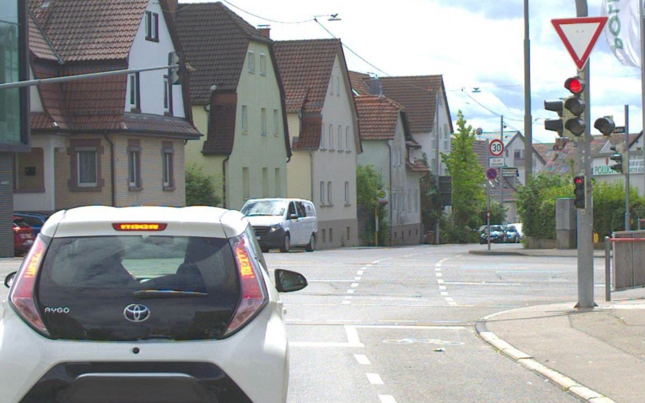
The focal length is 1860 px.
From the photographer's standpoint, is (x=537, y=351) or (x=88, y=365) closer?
(x=88, y=365)

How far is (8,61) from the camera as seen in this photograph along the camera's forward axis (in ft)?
200

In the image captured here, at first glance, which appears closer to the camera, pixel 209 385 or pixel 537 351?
pixel 209 385

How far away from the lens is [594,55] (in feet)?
84.7

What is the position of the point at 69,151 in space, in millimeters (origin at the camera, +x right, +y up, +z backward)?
(-9644, 1905, -71171)

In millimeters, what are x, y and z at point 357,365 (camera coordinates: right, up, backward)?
(327, -1541, -17595)

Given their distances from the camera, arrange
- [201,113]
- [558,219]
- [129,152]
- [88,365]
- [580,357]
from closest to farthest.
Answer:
1. [88,365]
2. [580,357]
3. [558,219]
4. [129,152]
5. [201,113]

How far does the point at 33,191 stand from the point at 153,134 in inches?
217

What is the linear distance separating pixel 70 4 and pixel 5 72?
47.3 ft

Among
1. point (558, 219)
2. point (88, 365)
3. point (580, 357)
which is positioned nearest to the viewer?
point (88, 365)

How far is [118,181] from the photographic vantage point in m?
71.8

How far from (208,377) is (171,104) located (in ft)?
218

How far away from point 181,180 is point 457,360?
2338 inches

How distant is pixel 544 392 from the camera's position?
1546cm

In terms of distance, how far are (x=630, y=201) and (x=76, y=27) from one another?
1064 inches

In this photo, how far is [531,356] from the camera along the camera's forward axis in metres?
18.8

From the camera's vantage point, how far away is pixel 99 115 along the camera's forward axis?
236ft

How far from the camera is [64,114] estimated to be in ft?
232

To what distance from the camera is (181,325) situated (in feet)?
31.3

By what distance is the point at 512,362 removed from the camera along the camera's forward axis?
60.4ft

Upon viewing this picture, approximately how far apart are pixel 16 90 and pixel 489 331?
121 ft

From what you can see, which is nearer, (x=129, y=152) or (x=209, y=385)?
(x=209, y=385)

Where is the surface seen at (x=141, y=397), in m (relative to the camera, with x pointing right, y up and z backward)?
(-0.92, -1.00, -9.51)
